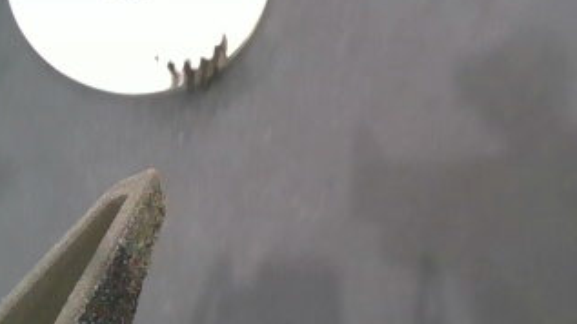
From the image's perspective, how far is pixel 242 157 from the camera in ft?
1.033

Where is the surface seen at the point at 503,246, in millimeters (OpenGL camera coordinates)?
(113, -45, -301)

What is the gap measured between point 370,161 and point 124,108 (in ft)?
0.433

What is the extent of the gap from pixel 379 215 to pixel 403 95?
0.066 m

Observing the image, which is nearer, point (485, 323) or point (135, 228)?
point (135, 228)

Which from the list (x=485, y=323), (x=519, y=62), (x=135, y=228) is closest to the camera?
(x=135, y=228)

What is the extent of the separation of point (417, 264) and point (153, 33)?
0.184 m

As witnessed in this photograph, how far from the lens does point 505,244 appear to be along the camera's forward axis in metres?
0.302

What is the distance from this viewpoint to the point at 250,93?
1.051 feet

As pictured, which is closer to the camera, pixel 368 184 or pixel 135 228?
pixel 135 228

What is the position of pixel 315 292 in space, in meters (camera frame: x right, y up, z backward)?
(0.014, -0.068, -0.302)

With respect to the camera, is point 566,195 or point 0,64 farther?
point 0,64

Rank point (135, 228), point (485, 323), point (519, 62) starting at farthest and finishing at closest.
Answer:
point (519, 62), point (485, 323), point (135, 228)

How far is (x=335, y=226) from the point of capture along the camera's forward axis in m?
0.307

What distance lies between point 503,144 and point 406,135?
5.2 centimetres

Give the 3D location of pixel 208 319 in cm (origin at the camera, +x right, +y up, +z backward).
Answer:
(-4.1, -8.1, -30.2)

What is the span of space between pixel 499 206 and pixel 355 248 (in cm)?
8.0

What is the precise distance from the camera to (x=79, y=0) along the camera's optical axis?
32.7 centimetres

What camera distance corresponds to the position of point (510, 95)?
0.315 m

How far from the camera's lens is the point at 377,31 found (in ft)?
1.063

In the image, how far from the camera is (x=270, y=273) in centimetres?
30.4

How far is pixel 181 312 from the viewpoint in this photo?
0.303 metres

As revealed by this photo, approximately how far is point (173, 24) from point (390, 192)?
141mm
